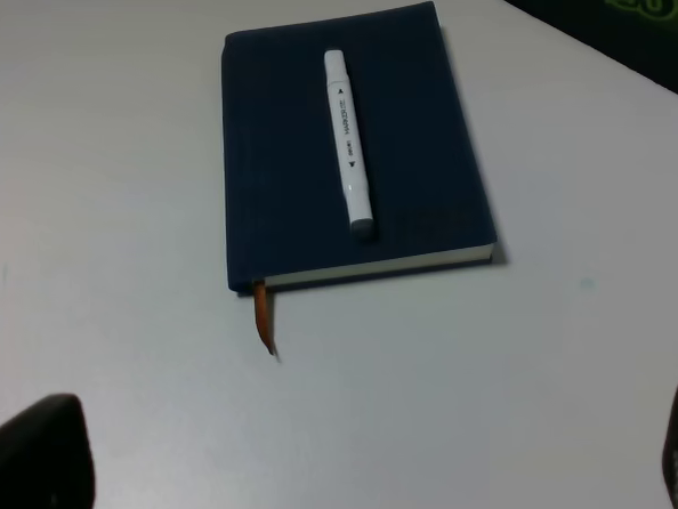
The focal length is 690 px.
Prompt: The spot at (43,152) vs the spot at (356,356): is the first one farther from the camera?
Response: Yes.

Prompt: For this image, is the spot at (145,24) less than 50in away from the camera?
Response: Yes.

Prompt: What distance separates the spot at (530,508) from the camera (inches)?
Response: It's roughly 12.9in from the lens.

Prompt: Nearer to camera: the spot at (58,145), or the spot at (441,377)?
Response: The spot at (441,377), I think.

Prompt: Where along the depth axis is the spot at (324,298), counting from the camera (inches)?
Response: It's about 15.7in away.

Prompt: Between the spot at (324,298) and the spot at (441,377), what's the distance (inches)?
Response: They're about 3.2in apart.

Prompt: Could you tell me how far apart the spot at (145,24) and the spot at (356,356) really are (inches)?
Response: roughly 13.2in

